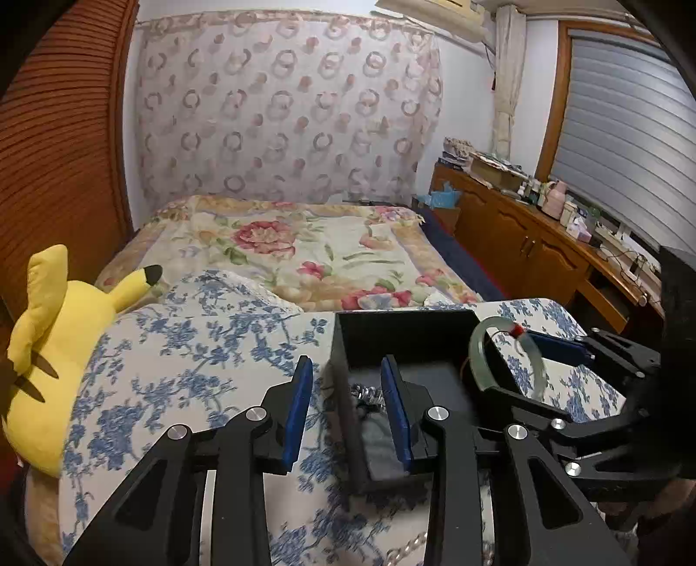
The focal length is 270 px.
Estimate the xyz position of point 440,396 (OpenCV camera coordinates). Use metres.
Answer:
(0.083, 0.090, 0.218)

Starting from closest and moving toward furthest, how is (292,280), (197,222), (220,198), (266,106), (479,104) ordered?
(292,280)
(197,222)
(220,198)
(266,106)
(479,104)

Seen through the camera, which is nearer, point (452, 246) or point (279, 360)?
point (279, 360)

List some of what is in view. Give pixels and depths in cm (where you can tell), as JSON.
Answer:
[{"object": "yellow plush toy", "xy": [48, 348]}, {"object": "wooden cabinet", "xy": [522, 248], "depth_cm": 127.8}, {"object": "flowered bedspread", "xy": [305, 253], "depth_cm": 93.4}, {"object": "black open box", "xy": [405, 335], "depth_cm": 22.7}, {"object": "silver jewelled hair comb", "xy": [368, 396], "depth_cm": 20.5}]

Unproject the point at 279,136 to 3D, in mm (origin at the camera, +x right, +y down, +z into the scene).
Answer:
(-479, -1124, 1599)

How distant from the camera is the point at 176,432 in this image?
2.39 inches

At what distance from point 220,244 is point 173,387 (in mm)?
829

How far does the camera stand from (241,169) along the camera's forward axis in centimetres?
167.1

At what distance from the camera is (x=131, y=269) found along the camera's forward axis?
24.88 inches

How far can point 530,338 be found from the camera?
0.535ft

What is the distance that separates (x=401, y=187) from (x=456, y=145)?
60.6 cm

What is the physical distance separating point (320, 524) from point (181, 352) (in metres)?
0.189

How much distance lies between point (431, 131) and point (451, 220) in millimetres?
764

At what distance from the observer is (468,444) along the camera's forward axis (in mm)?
61

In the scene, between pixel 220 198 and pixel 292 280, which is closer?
pixel 292 280

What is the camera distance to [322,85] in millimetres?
1436

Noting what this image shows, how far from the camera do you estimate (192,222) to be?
3.134 ft

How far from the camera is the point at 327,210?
125.7cm
